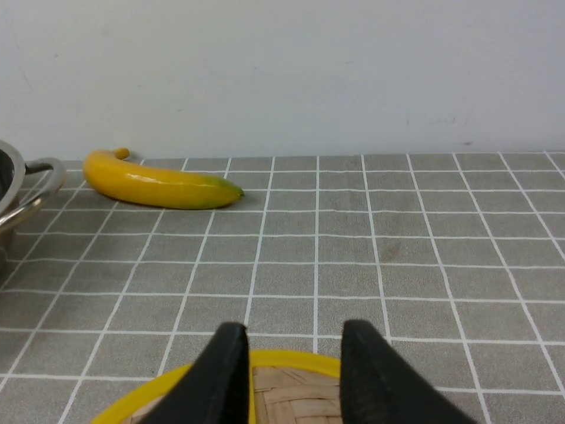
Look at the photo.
I'm wondering how far point 218,196 is from point 96,355. Answer in cm. Just the number.
=> 18.9
I'm wondering how far point 509,26 is from point 49,47. Answer in cm. Just the number.
=> 44.6
I'm wondering how far point 142,346 is from point 489,339. Answer in cm. Just the number.
=> 22.5
